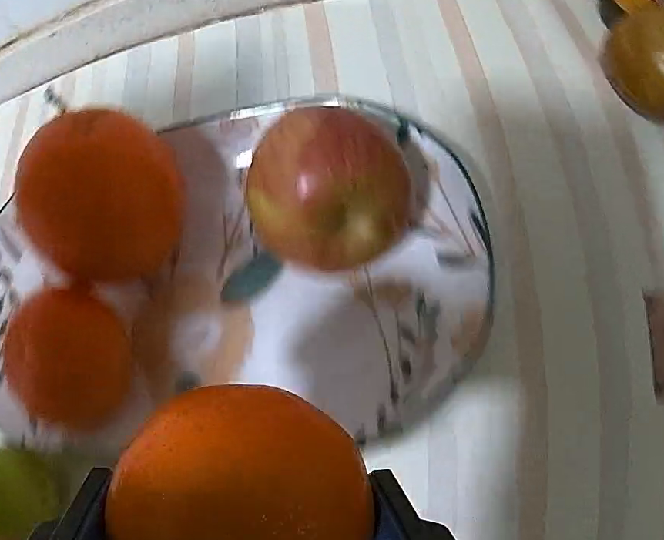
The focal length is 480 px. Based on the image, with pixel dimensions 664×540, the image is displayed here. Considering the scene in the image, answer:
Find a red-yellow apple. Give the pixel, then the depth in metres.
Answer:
(328, 186), 0.156 metres

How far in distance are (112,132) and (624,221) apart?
0.224 m

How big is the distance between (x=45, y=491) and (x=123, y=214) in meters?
0.130

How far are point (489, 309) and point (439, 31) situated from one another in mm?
157

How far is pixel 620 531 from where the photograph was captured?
159mm

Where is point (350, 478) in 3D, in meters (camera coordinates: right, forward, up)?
(0.005, 0.094, -0.043)

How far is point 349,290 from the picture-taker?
20.1 cm

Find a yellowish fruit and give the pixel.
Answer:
(659, 63)

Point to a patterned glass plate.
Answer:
(436, 310)

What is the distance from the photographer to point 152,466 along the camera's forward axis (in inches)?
3.42

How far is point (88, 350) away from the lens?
0.521 feet

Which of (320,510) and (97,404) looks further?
(97,404)

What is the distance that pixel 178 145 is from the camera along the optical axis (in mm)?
221

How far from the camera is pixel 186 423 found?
0.303 feet

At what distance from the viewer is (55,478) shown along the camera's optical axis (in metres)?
0.195

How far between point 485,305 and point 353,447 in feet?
0.323

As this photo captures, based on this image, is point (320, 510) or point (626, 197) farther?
point (626, 197)

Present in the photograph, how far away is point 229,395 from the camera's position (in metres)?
0.099

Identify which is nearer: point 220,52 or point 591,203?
point 591,203

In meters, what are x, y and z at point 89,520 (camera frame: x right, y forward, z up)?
(-0.050, 0.082, -0.052)
